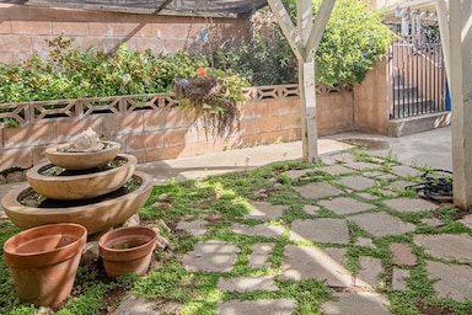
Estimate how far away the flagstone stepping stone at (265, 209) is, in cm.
344.5
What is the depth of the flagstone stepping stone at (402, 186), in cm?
400.4
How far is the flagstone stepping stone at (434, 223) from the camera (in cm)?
307.7
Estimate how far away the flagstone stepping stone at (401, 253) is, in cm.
258.8
